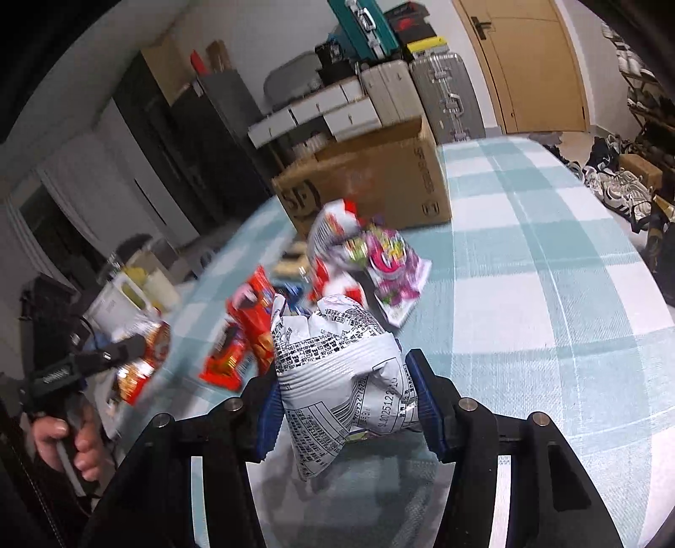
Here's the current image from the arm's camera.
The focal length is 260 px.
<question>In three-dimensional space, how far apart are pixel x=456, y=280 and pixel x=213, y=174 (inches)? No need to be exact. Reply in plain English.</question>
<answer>In the real scene, pixel x=456, y=280 and pixel x=213, y=174 are separated by 113 inches, point to point.</answer>
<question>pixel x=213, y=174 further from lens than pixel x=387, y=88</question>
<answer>yes</answer>
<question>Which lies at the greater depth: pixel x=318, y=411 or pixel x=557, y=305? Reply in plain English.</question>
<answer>Of pixel x=318, y=411 and pixel x=557, y=305, the one sitting further away is pixel x=557, y=305.</answer>
